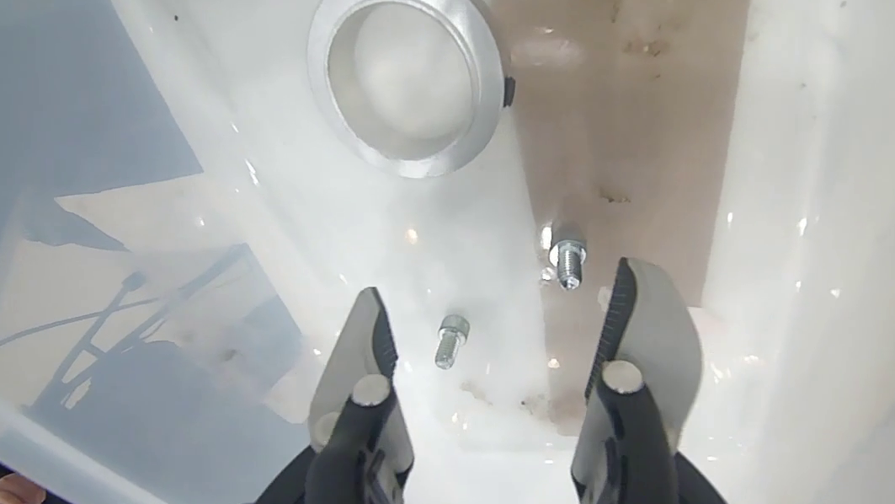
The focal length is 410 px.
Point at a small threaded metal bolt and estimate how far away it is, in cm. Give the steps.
Position in the image: (455, 329)
Opposite edges: (440, 367), (459, 315)
Size in the image = sqrt((459 - 440)**2 + (367 - 315)**2) = 55 px
Actual size ~ 2.3 cm
Depth = focal length * actual size / size in the image = 410 * 2.3 / 55 = 17.1 cm
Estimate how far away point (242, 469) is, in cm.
12.0
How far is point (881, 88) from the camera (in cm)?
9.9
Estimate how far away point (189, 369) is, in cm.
11.0
